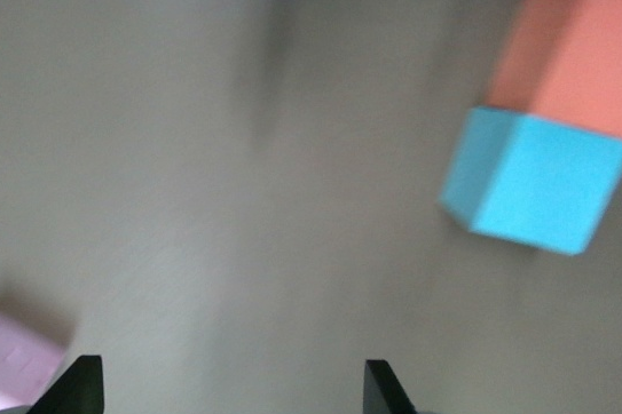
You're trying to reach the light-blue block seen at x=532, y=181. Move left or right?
Hmm, right.
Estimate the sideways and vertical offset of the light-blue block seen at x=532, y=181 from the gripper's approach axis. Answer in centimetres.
Shift 14.5cm right and 7.4cm up.
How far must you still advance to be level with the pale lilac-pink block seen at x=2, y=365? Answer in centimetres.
Close to 13.1cm.
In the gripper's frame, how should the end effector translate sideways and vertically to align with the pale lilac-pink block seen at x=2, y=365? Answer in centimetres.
It's 16.7cm left and 5.2cm down.
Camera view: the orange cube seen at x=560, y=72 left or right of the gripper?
My answer: right.
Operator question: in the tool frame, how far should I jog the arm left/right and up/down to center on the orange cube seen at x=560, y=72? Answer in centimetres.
Go 15.0cm right and 12.5cm up.
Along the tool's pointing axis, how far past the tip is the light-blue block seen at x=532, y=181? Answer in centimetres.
Still 6.3cm.
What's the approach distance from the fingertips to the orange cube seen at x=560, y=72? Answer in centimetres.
Around 5.3cm to go.
